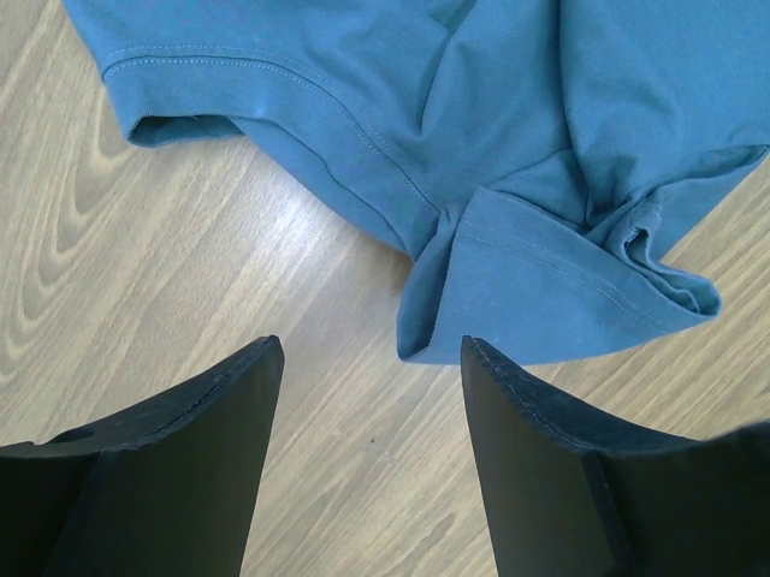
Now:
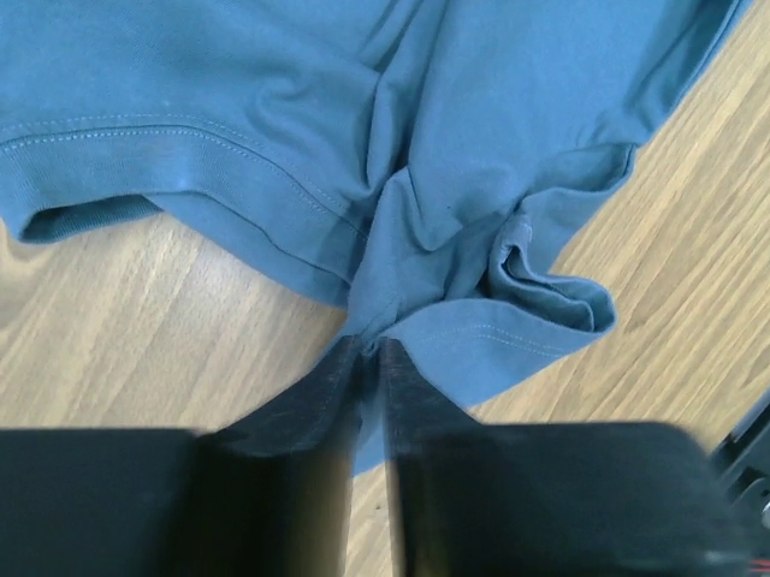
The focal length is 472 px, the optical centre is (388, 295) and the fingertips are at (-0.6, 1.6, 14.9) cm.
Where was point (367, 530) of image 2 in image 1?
[359, 462]
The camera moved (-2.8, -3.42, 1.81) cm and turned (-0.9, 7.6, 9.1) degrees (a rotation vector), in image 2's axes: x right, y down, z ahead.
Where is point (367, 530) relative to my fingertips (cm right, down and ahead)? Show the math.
Same point in image 1: (359, 462)
Lens distortion: small
With the camera's turn undone = (359, 462) rotated by (0.9, -7.6, -9.1) degrees = (323, 463)
Shift in y = 463 - 530 = -67 px
Pixels from centre = 463 - 295 = 168 px
Depth = (focal length × move down - pixels from centre × move ahead) / shift = (472 × (-3.42) - 168 × 1.81) / (-67) = (-1614.24 - 304.08) / (-67) = -1918.32 / (-67) = 28.6 cm
Right of the camera = (x - centre x) × depth / focal length = (367 - 388) × 28.6 / 472 = -1.3 cm
Down from the camera = (y - centre y) × depth / focal length = (530 - 295) × 28.6 / 472 = 14.2 cm
Offset = (right, down, depth) - fingertips = (-1.3, 14.2, 28.6) - (-0.6, 1.6, 14.9) = (-0.7, 12.6, 13.7) cm
Is that point where the fingertips would close? no
